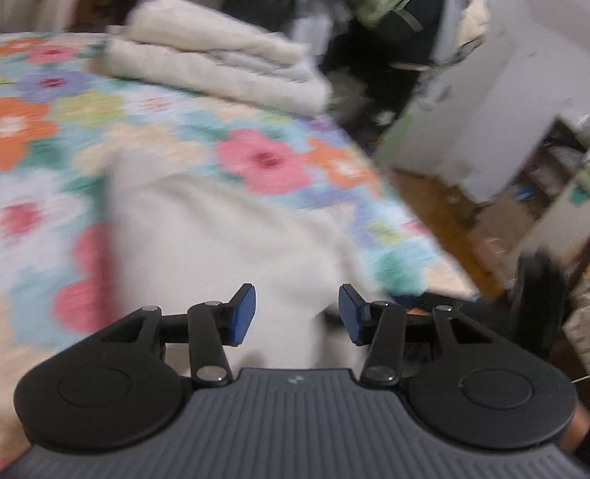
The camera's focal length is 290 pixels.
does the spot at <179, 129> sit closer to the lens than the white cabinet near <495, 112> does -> yes
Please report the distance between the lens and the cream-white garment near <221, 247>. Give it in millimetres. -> 239
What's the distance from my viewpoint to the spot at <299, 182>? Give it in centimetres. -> 44.3
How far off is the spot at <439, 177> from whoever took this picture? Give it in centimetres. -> 301.1
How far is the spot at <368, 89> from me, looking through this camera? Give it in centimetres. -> 150.3
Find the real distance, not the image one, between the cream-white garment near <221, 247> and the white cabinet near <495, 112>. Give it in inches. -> 130.5
